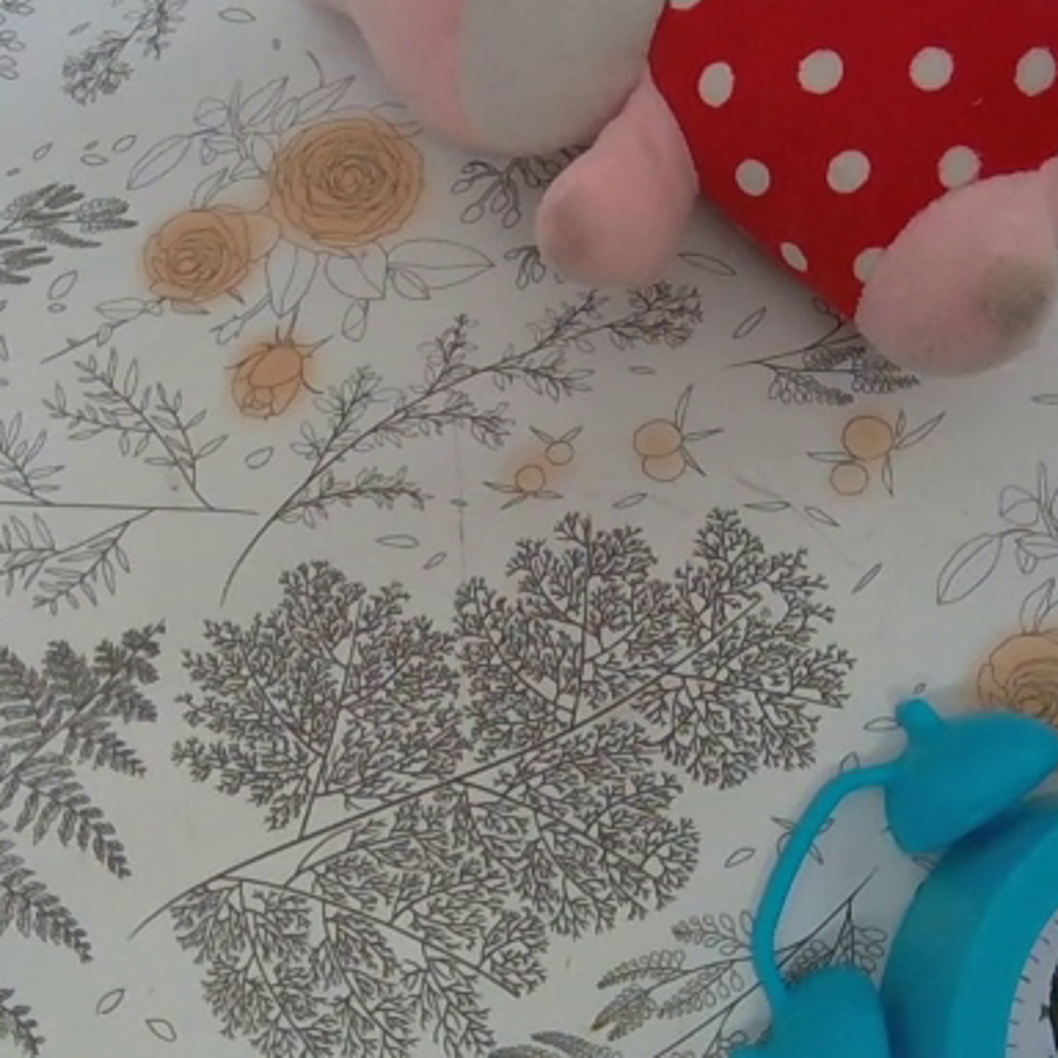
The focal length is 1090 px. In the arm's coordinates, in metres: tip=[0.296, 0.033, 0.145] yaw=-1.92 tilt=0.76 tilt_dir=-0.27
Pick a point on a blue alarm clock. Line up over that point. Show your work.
Blue alarm clock: pixel (968, 1007)
Spot straight below the gripper: (567, 919)
Error right in the picture ≈ 0.066 m
Error up in the picture ≈ -0.013 m
Picture right, in the arm's axes = (cos(yaw), sin(yaw)) = (cos(-1.92), sin(-1.92)) = (-0.342, -0.940)
Picture up, in the arm's axes = (-sin(yaw), cos(yaw)) = (0.940, -0.342)
Move = error right * picture right + error up * picture up = 0.066 * (-0.342, -0.940) + (-0.013) * (0.940, -0.342) = (-0.035, -0.058) m
New position = tip + move = (0.296, 0.033) + (-0.035, -0.058) = (0.261, -0.025) m
Distance to move = sqrt((-0.035)^2 + (-0.058)^2) = 0.068 m
Lined up to begin with (within 0.02 m)? 0.068 >= 0.02, so no
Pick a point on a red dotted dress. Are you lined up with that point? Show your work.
Red dotted dress: pixel (869, 70)
Spot straight below the gripper: (567, 919)
Error right in the picture ≈ 0.062 m
Error up in the picture ≈ 0.155 m
Picture right, in the arm's axes = (cos(yaw), sin(yaw)) = (cos(-1.92), sin(-1.92)) = (-0.342, -0.940)
Picture up, in the arm's axes = (-sin(yaw), cos(yaw)) = (0.940, -0.342)
Move = error right * picture right + error up * picture up = 0.062 * (-0.342, -0.940) + 0.155 * (0.940, -0.342) = (0.124, -0.111) m
New position = tip + move = (0.296, 0.033) + (0.124, -0.111) = (0.420, -0.078) m
Distance to move = sqrt(0.124^2 + (-0.111)^2) = 0.166 m
Lined up (within 0.02 m)? 0.166 >= 0.02, so no
